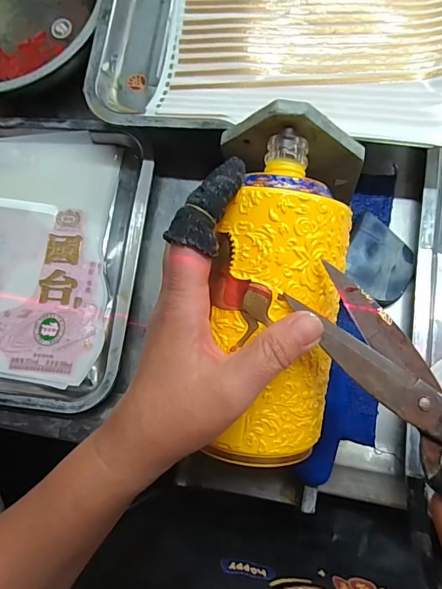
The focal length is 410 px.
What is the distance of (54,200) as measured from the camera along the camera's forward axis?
1.298ft

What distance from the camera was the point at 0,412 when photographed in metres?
0.36

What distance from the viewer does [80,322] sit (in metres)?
0.36

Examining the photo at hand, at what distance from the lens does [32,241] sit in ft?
1.27

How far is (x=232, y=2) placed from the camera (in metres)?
0.35

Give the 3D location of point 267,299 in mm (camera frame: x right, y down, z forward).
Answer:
(25, 3, 212)

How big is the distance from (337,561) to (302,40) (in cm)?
40.5

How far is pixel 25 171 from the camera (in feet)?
1.33

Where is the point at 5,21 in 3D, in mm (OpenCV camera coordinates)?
(-217, -276, 439)

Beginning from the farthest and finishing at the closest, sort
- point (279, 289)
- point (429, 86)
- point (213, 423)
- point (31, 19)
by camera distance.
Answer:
1. point (31, 19)
2. point (429, 86)
3. point (279, 289)
4. point (213, 423)

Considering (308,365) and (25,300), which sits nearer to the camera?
(308,365)

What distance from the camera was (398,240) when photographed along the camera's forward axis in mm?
326

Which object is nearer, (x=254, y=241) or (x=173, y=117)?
(x=254, y=241)

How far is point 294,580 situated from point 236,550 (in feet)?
0.14

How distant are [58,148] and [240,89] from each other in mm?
182

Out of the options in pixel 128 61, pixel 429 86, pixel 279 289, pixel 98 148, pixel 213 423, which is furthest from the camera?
pixel 98 148

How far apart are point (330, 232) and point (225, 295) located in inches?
2.64

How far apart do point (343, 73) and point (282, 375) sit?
9.92 inches

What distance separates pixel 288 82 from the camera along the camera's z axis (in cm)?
32.6

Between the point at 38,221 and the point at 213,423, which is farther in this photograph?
the point at 38,221

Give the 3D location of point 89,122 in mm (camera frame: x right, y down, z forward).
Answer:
(-119, -157, 388)

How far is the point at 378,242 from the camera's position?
0.33m
